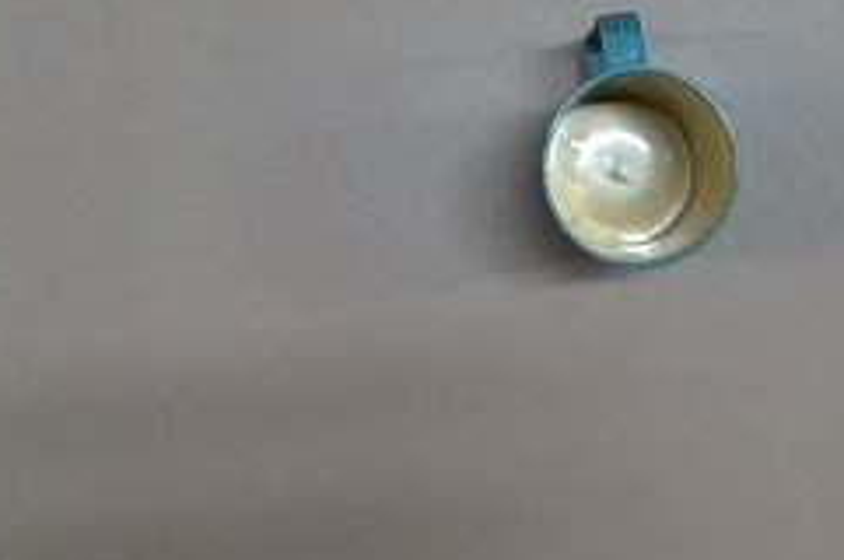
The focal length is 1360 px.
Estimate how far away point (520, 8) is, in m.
0.65
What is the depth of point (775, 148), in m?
0.65
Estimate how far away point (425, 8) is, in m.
0.65
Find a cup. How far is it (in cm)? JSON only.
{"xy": [642, 176], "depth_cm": 64.5}
